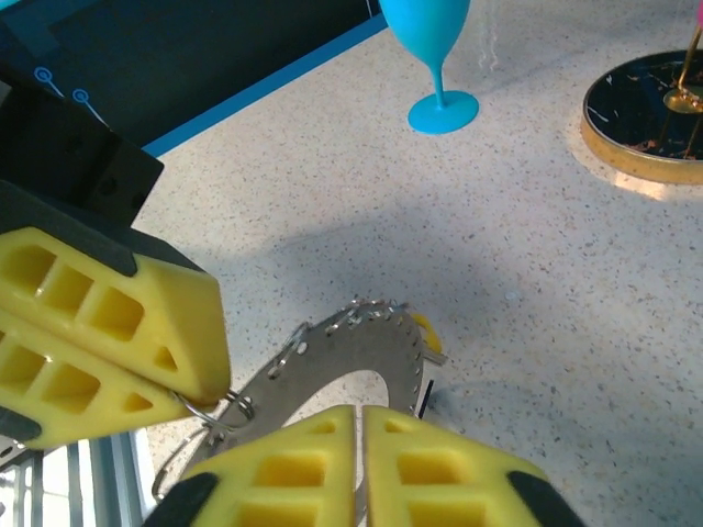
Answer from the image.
(1) Give the range difference of pixel (x=232, y=104) relative to pixel (x=257, y=339).
Solution: 28.1 cm
(2) Need depth of pixel (x=551, y=80) from the camera.
Solution: 44.3 cm
(3) Measure how much further back pixel (x=525, y=37) is relative to pixel (x=548, y=122).
Solution: 10.0 cm
(4) Work out how far pixel (x=63, y=428) is from the camera's viewpoint.
Solution: 10.0 cm
(5) From this vantage point, how far off is pixel (x=36, y=422)?
Solution: 10.0 cm
